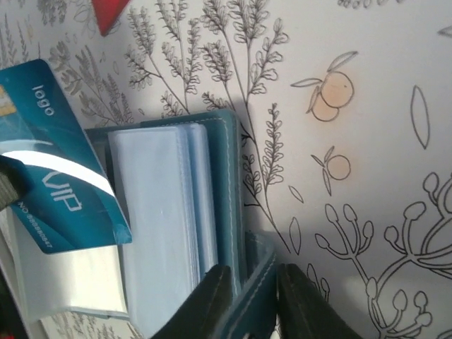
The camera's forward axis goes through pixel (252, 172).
where is the blue credit card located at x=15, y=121 relative to the camera? answer as x, y, z in m, using x right, y down, z forward.
-0.097, -0.021, 0.122

